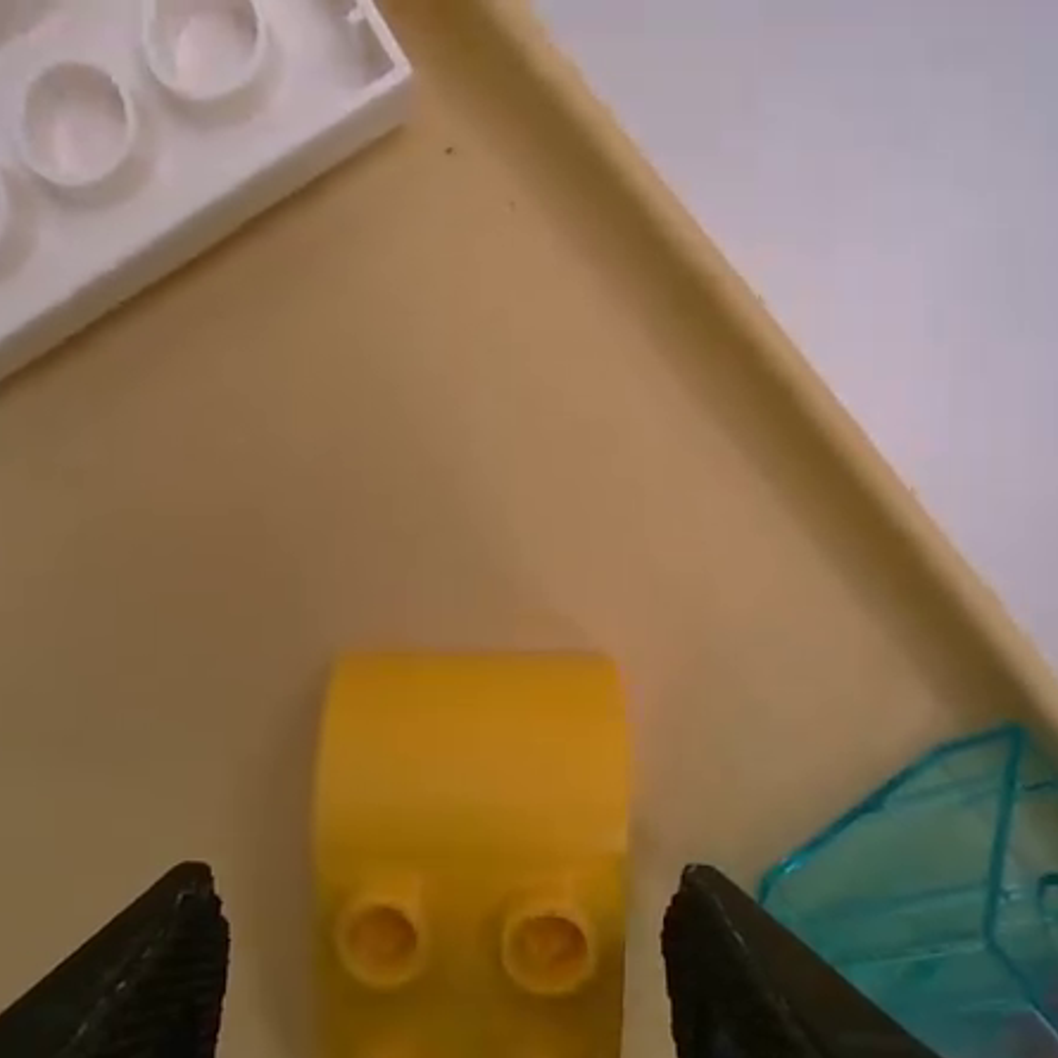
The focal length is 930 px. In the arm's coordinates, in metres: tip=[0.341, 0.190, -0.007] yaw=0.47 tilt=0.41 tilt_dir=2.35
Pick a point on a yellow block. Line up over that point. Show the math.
Yellow block: pixel (469, 788)
Going straight down, the gripper lands at: (441, 916)
Error right in the image ≈ 0.005 m
Error up in the image ≈ 0.016 m
Image right, in the arm's axes = (cos(yaw), sin(yaw)) = (cos(0.47), sin(0.47)) = (0.892, 0.453)
Image up, in the arm's axes = (-sin(yaw), cos(yaw)) = (-0.453, 0.892)
Move = error right * image right + error up * image up = 0.005 * (0.892, 0.453) + 0.016 * (-0.453, 0.892) = (-0.003, 0.017) m
New position = tip + move = (0.341, 0.190) + (-0.003, 0.017) = (0.338, 0.207) m
Distance to move = sqrt((-0.003)^2 + 0.017^2) = 0.017 m
Lined up before moving (within 0.02 m)? 0.017 < 0.02, so yes
